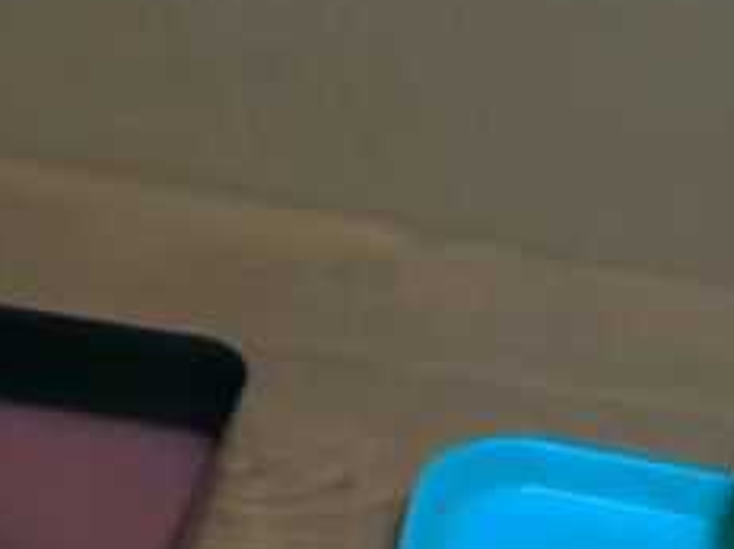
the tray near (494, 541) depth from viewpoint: 0.363 meters
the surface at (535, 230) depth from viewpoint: 0.614 meters
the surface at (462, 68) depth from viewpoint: 0.586 meters
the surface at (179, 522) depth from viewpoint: 0.357 meters
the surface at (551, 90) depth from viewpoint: 0.582 meters
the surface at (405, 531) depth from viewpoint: 0.342 meters
